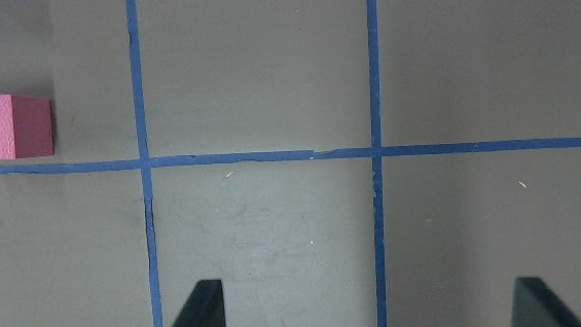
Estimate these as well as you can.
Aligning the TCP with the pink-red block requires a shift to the left.
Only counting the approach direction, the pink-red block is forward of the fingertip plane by 30 cm.
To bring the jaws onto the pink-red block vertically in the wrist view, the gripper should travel 2 cm up.
